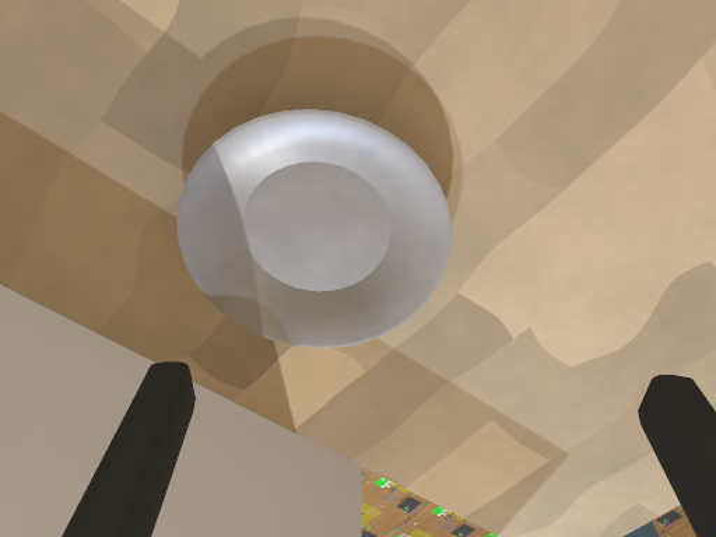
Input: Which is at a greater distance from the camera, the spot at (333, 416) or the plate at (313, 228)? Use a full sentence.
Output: Checking the spot at (333, 416) against the plate at (313, 228), the farther from the camera turns out to be the spot at (333, 416).
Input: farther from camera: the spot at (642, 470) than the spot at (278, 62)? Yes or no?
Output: yes
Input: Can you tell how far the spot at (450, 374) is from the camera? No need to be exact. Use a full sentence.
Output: The image puts the spot at (450, 374) at a depth of 413 millimeters.
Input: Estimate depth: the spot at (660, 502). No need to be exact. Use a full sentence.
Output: The spot at (660, 502) lies at roughly 491 millimeters from the camera.
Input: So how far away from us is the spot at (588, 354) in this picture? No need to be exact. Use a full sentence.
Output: The image puts the spot at (588, 354) at a depth of 401 millimeters.
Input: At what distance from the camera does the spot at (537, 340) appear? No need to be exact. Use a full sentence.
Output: Measured from the camera, the spot at (537, 340) is 395 millimeters away.
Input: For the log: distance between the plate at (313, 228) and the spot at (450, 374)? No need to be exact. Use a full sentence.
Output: From the plate at (313, 228) to the spot at (450, 374) it is 155 millimeters.
